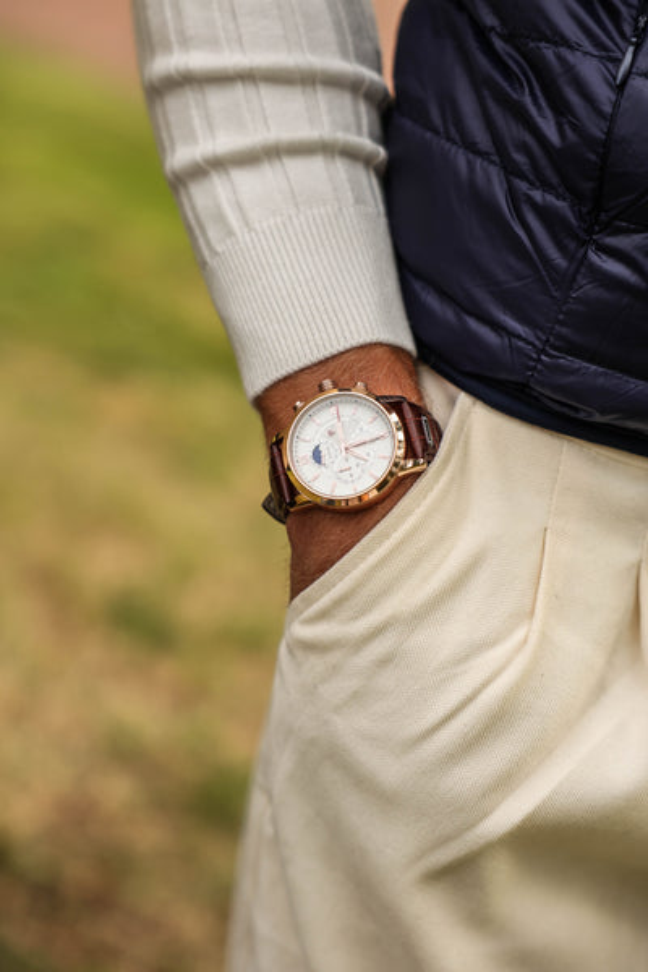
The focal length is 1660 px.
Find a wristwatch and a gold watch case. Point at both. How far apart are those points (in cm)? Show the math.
Wristwatch: at (347, 449), depth ≈ 56.3 cm
Gold watch case: at (379, 485), depth ≈ 55.0 cm
Offset across the image ≈ 1.6 cm
Depth offset = 56.3 - 55.0 = 1.3 cm
Straight-line distance = sqrt(offset across the image^2 + depth offset^2) = sqrt(1.6^2 + 1.3^2) = 2.1 cm
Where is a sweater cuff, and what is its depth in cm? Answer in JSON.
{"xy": [308, 292], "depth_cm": 56.8}
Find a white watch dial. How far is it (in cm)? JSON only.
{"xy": [341, 446], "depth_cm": 56.2}
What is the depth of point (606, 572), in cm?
55.8
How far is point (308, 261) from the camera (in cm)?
57.1
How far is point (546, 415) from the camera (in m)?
0.556
